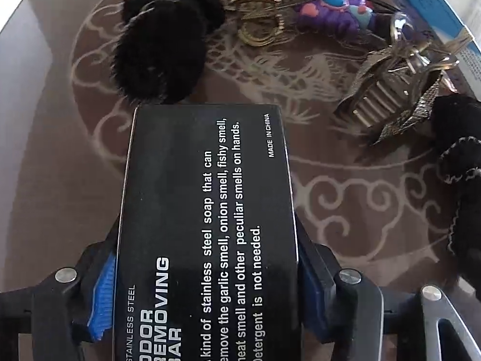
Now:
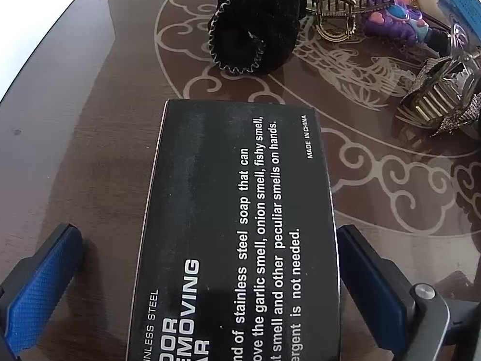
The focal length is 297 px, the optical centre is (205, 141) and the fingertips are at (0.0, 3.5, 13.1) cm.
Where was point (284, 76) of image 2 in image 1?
[206, 95]
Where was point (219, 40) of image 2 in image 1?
[123, 72]
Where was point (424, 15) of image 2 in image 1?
out of view
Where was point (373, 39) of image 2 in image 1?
[308, 33]
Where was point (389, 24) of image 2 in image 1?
[324, 15]
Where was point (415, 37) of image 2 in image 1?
[356, 26]
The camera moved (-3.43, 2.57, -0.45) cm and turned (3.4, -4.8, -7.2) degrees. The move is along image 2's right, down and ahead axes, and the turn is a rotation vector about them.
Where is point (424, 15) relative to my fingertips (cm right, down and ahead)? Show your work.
Same point in image 1: out of view, so can't triangulate
Depth by eye ≈ 18.9 cm
Right of the camera ≈ 19.2 cm
Down from the camera ≈ -11.1 cm
From the fingertips = (right, down, depth) - fingertips = (19.2, -11.1, 18.9) - (0.0, 3.5, 13.1) = (19.2, -14.6, 5.8) cm
Between the fingers? no
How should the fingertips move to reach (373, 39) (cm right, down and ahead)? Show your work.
Same point in image 1: (308, 33)
Lens distortion: too large to triangulate
Depth by eye ≈ 19.9 cm
Right of the camera ≈ 13.5 cm
Down from the camera ≈ -8.2 cm
From the fingertips = (right, down, depth) - fingertips = (13.5, -8.2, 19.9) - (0.0, 3.5, 13.1) = (13.5, -11.7, 6.8) cm
Between the fingers? no
